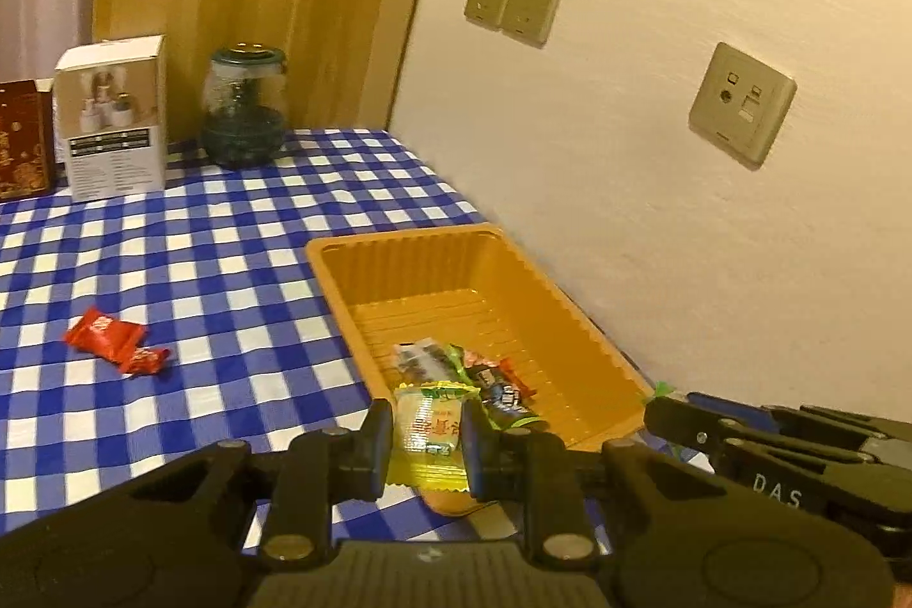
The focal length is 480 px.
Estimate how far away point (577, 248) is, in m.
0.533
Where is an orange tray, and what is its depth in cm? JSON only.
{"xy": [464, 286], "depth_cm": 51.6}
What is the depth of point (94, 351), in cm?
33.2
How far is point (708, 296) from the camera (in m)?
0.398
